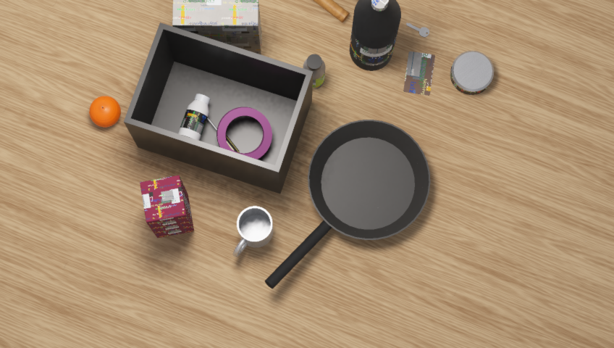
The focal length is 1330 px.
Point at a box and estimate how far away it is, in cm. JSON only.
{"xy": [221, 21], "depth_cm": 248.8}
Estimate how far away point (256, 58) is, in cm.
247.3
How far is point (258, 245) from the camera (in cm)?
260.0
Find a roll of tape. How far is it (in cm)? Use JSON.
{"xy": [245, 112], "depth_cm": 261.2}
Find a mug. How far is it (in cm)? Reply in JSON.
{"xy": [253, 228], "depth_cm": 262.9}
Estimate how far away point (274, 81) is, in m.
2.591
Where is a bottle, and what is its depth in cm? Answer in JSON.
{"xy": [316, 69], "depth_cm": 257.4}
